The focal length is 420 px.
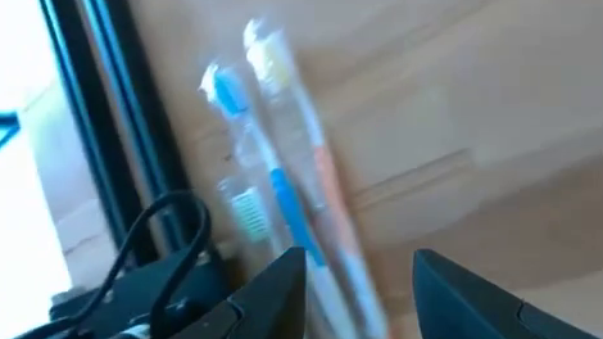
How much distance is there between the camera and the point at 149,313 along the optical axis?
25.9 centimetres

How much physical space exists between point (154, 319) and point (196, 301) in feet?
0.098

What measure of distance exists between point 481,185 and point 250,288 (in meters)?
0.140

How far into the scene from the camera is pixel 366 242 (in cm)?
21.5

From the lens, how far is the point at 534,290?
0.173m

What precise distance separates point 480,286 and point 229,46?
0.217 metres

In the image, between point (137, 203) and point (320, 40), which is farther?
point (137, 203)

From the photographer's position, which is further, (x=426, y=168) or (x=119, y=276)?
(x=119, y=276)

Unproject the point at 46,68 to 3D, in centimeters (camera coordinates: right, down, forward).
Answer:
(-20.1, -7.9, 34.0)

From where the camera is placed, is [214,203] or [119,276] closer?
[214,203]

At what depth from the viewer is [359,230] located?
216 mm

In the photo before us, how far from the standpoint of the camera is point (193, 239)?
0.846 ft

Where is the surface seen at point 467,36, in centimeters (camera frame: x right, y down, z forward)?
(7.4, -5.9, 18.5)

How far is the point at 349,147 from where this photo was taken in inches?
8.56

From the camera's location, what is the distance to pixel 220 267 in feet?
0.818

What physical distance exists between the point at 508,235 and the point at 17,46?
1.330 ft

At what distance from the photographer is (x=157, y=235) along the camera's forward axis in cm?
27.6
